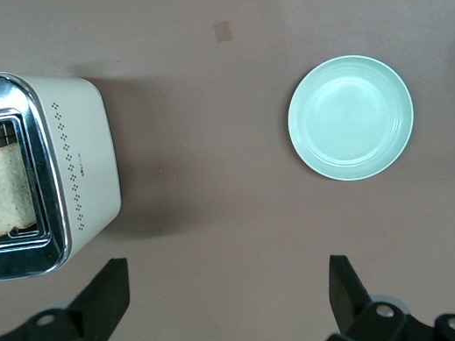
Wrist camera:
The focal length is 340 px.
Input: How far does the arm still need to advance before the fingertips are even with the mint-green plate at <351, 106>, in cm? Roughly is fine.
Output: 39
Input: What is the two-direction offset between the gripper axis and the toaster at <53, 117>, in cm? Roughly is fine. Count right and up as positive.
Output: [-23, +6]
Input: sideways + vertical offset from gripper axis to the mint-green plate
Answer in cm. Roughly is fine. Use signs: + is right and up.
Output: [+17, +8]
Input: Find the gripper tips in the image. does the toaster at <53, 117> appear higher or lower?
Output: Higher.
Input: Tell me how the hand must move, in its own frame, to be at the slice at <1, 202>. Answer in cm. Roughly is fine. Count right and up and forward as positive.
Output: [-27, -3, +21]
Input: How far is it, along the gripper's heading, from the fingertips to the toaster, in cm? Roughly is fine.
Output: 25
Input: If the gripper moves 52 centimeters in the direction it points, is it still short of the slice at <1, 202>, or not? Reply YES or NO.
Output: NO.
